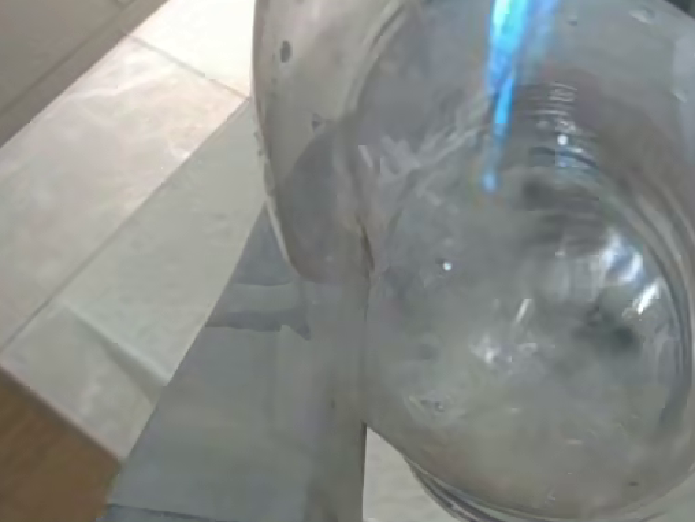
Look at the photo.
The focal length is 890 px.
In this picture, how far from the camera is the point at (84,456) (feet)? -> 4.3 ft
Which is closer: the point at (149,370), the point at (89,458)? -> The point at (149,370)
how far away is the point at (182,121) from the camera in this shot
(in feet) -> 5.3 ft
